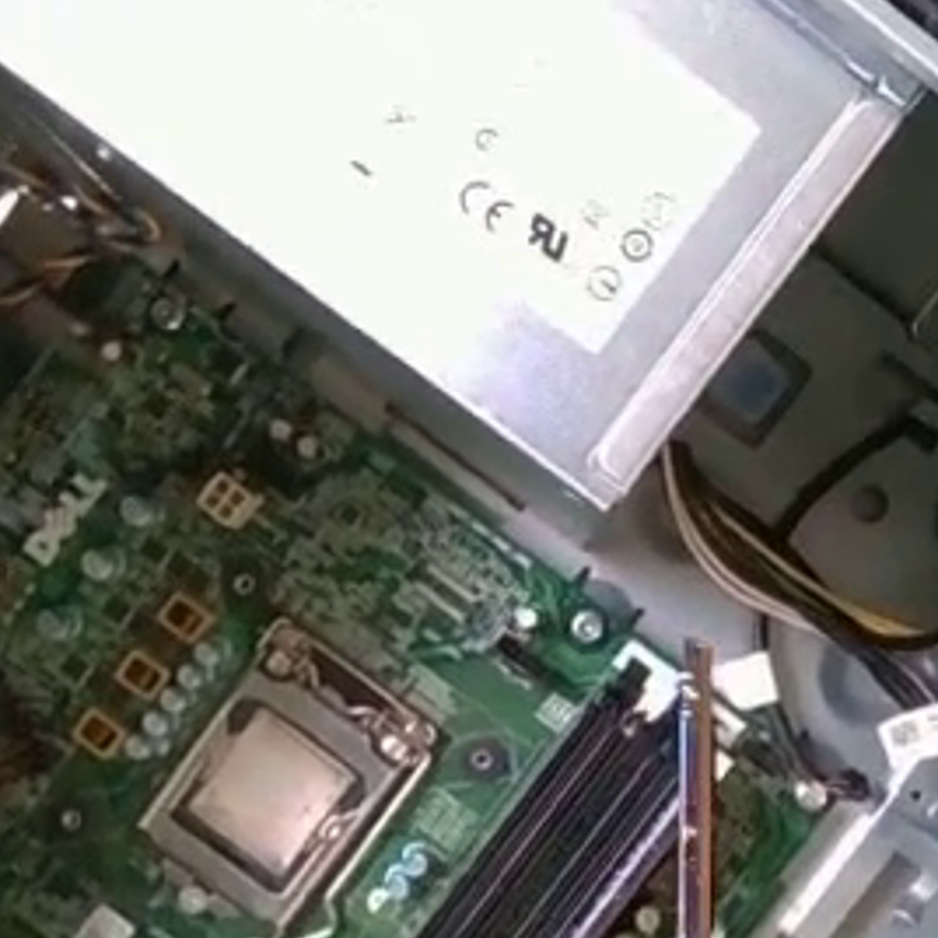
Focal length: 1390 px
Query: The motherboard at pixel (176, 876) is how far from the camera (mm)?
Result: roughly 353 mm
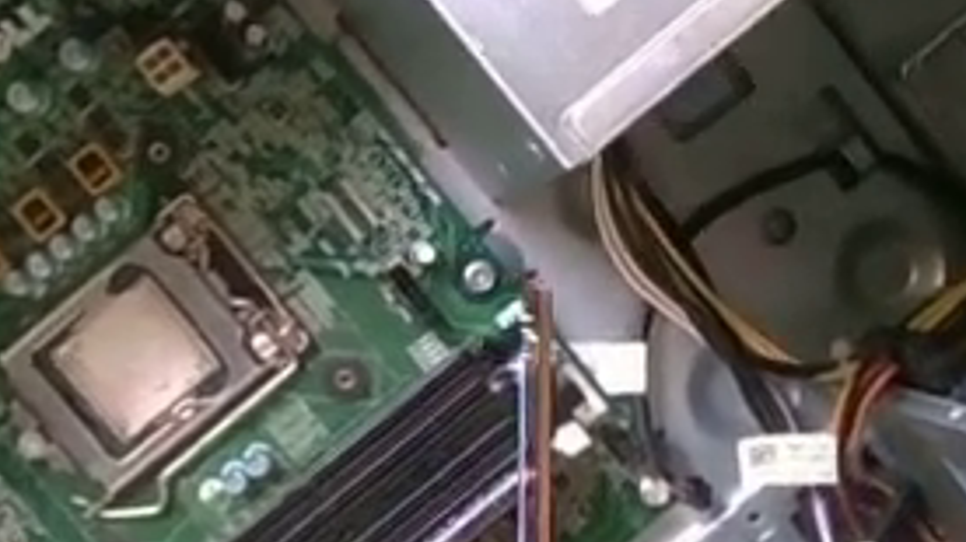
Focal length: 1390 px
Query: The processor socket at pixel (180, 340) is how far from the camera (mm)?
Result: roughly 351 mm
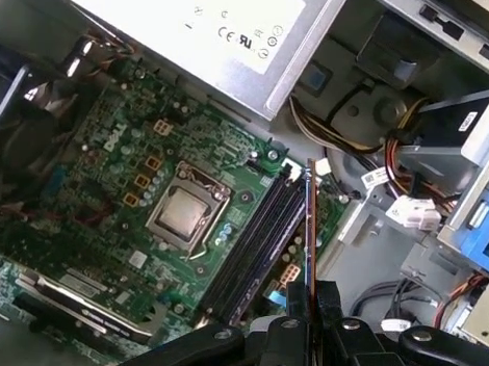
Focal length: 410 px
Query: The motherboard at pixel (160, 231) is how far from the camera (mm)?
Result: roughly 350 mm
